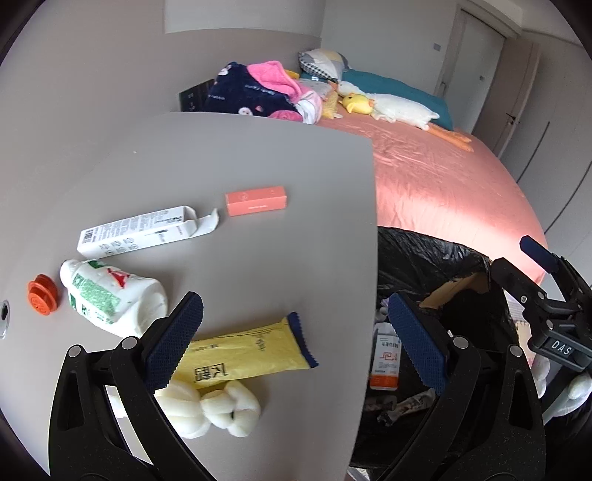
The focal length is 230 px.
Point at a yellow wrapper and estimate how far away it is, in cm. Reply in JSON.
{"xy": [251, 349], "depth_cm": 14.2}
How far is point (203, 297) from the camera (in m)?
0.184
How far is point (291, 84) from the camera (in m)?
0.539
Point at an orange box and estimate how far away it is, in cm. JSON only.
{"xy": [256, 199], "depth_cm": 24.2}
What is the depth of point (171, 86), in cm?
41.7
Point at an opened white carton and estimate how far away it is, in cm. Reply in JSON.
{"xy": [137, 231], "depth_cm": 18.8}
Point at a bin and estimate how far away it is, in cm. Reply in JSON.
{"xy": [426, 259], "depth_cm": 39.0}
